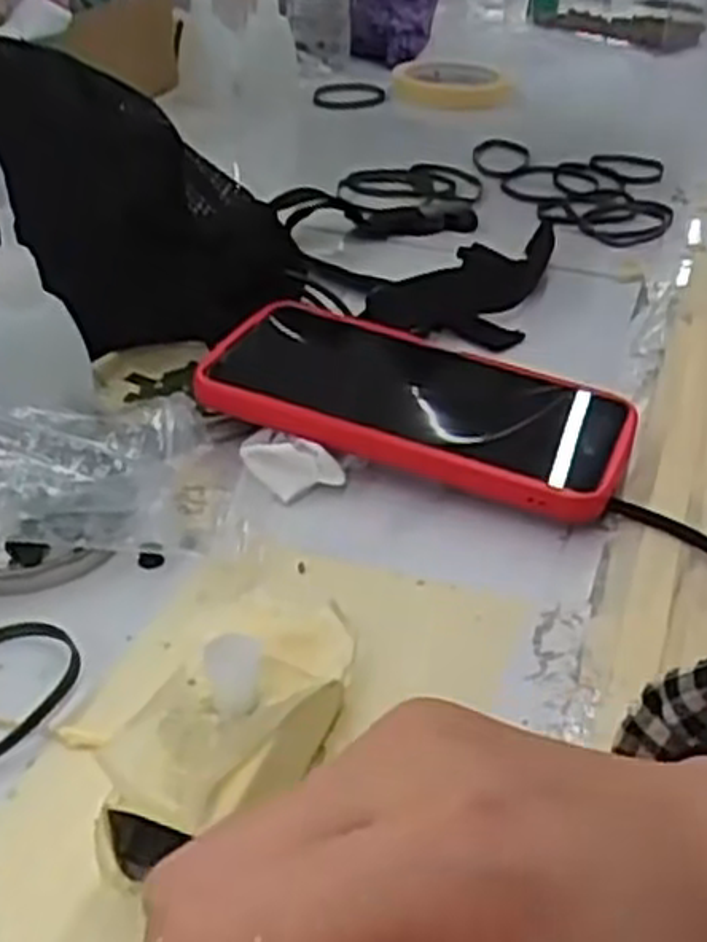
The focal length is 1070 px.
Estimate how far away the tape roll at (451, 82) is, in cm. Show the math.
Edge pixels: (392, 82), (510, 89)
True size ≈ 10.7 cm
Size in the image = √((510 − 392)² + (89 − 82)²) = 118 px
Depth = focal length × true size / size in the image = 1070 × 10.7 / 118 = 97.0 cm
